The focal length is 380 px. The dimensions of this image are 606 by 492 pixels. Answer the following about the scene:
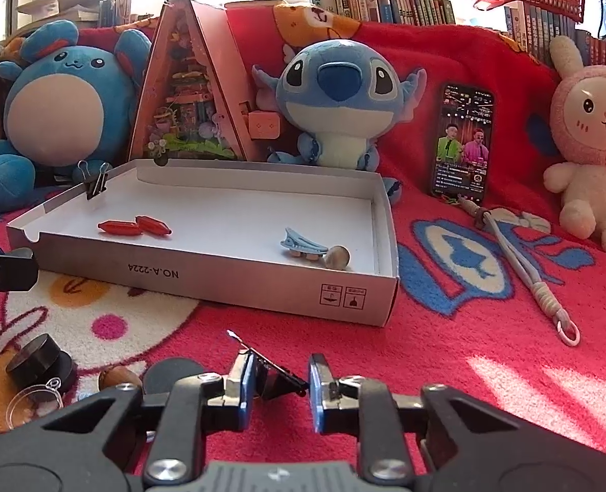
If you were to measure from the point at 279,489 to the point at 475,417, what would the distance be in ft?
0.161

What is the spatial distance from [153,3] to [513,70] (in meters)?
0.559

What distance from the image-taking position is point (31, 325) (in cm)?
19.3

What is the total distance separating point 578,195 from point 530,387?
33.6 cm

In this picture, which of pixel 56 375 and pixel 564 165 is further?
pixel 564 165

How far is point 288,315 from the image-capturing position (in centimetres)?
22.8

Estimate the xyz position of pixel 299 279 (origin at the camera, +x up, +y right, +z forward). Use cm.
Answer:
(-1.9, -0.2, 21.6)

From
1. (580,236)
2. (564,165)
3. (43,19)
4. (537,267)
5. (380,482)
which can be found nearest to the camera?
(380,482)

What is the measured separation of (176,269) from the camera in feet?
0.738

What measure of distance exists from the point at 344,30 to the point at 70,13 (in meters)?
0.435

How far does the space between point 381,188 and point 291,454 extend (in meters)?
0.281

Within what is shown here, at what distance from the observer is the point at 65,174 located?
0.450 meters

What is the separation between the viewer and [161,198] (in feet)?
1.286

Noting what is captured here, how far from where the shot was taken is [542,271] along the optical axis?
295 millimetres

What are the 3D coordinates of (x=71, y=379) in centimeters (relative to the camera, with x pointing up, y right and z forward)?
(-6.6, -11.6, 15.8)

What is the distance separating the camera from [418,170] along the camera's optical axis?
1.598 ft

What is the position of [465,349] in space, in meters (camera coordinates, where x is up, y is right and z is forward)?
(-0.060, 0.098, 0.207)

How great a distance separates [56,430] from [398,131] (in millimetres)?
500

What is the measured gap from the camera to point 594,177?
0.370 metres

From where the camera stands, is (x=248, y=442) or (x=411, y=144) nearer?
(x=248, y=442)

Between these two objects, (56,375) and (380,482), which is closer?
(380,482)

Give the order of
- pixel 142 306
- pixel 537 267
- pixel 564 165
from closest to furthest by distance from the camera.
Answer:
pixel 142 306 < pixel 537 267 < pixel 564 165

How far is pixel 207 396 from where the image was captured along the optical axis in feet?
0.289
